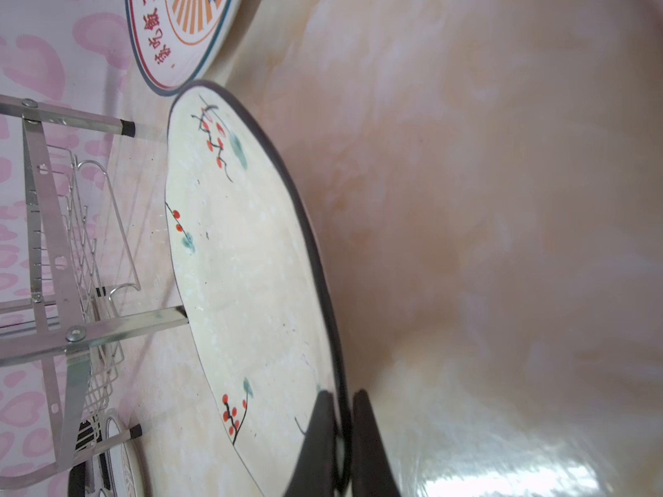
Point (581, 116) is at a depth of 75 mm.
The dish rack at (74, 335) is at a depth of 178 mm.
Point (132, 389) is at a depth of 422 mm.
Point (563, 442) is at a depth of 83 mm.
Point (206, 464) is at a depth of 264 mm.
